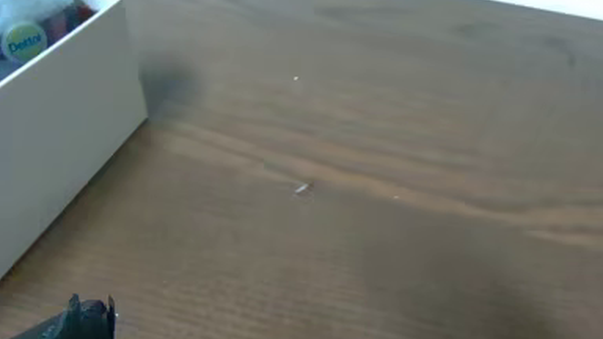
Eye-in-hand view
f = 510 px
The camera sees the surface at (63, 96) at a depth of 28.2 centimeters.
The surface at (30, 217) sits 28.3 centimeters from the camera.
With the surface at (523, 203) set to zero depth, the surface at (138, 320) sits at -5.8 centimeters.
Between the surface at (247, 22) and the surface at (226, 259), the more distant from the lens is the surface at (247, 22).
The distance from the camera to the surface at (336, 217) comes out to 30.7 centimeters.
